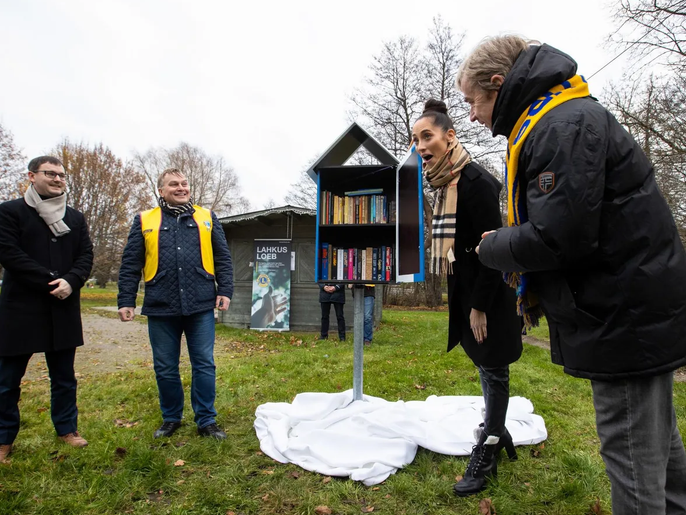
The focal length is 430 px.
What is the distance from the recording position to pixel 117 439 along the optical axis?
3468mm

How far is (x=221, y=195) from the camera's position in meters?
36.3

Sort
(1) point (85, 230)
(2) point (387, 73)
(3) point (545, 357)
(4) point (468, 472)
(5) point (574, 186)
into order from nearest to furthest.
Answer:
1. (5) point (574, 186)
2. (4) point (468, 472)
3. (1) point (85, 230)
4. (3) point (545, 357)
5. (2) point (387, 73)

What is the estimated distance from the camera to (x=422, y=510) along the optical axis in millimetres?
2389

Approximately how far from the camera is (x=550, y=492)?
250cm

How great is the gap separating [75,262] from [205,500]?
7.30 ft

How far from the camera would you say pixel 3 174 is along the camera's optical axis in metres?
20.4

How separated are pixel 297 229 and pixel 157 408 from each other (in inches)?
299

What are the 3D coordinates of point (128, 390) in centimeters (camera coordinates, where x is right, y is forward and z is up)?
(-251, 506, -156)

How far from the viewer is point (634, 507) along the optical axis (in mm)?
1370

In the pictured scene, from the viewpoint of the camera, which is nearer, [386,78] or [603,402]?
[603,402]

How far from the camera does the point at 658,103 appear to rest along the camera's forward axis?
24.8 feet

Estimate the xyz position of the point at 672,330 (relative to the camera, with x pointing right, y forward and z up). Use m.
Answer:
(1.04, 1.31, -0.23)

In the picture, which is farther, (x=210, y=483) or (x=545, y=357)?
(x=545, y=357)

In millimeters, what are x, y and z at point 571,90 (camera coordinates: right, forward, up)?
(836, 1524, 610)

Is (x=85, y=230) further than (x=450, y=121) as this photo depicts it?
Yes

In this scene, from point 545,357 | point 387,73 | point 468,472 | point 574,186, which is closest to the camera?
point 574,186

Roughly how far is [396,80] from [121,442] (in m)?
21.9

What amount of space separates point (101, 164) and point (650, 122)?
2638cm

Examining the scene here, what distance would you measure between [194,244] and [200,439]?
5.24 feet

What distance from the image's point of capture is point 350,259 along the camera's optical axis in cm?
419

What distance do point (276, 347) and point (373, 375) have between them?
3.70 m

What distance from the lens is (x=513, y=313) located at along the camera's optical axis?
8.50ft
